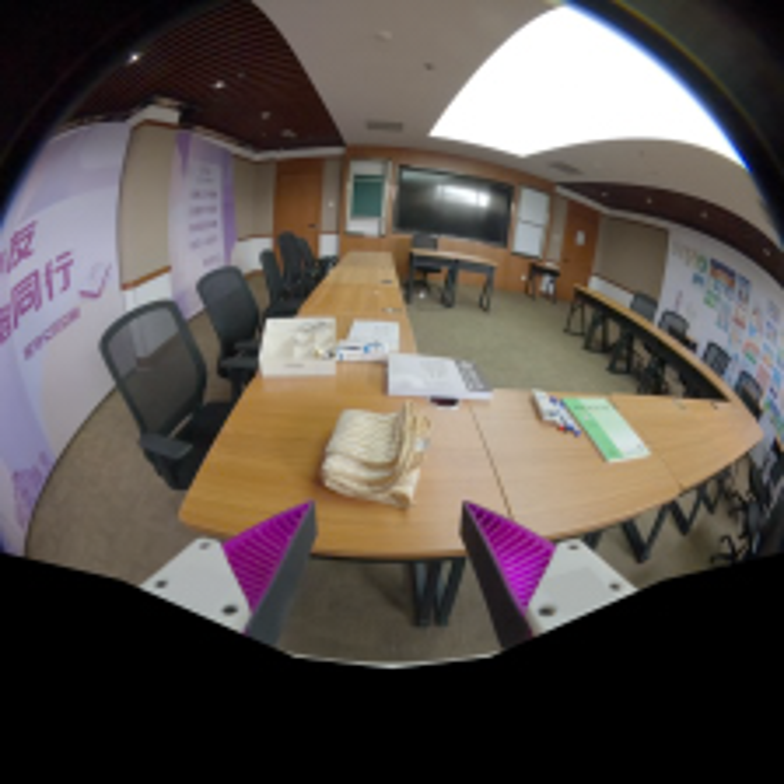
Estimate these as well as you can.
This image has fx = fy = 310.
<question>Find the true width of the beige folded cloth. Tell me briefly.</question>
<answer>Edge to edge, the beige folded cloth spans 0.166 metres.</answer>
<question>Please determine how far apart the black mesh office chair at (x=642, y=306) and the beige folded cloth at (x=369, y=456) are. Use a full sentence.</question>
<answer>From the black mesh office chair at (x=642, y=306) to the beige folded cloth at (x=369, y=456) it is 4.968 metres.</answer>
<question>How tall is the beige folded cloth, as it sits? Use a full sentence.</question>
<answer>The beige folded cloth rises 0.093 metres from the work surface.</answer>
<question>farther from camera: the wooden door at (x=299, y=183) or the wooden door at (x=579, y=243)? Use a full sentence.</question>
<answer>Between the wooden door at (x=299, y=183) and the wooden door at (x=579, y=243), the object deeper in the scene is the wooden door at (x=579, y=243).</answer>
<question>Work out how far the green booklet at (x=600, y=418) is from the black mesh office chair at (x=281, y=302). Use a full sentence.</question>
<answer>The direct distance between the green booklet at (x=600, y=418) and the black mesh office chair at (x=281, y=302) works out to 2.137 metres.</answer>
